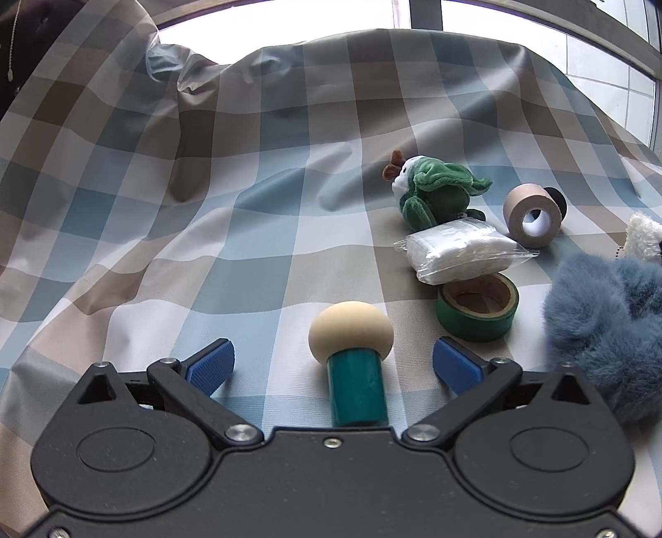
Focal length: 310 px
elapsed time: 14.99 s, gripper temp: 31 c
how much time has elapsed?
14.99 s
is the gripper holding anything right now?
no, it looks open and empty
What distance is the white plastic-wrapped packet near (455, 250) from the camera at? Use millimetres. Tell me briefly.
Roughly 144 millimetres from the viewpoint.
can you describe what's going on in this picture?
a dark gripper with two blue-padded fingers is open over a checked cloth, with a mushroom-shaped thing with a cream top and teal stem between them. further back there's a green plush toy, a clear plastic packet with something white in it, and a couple of rolls of tape, with something fluffy and blue off to the right. bright windows show behind the cloth.
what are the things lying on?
they're on a checked cloth in blue, brown, grey and white.
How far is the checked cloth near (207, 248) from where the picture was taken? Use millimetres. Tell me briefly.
Around 243 millimetres.
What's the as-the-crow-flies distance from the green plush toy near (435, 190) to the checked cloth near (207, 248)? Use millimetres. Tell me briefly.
About 187 millimetres apart.
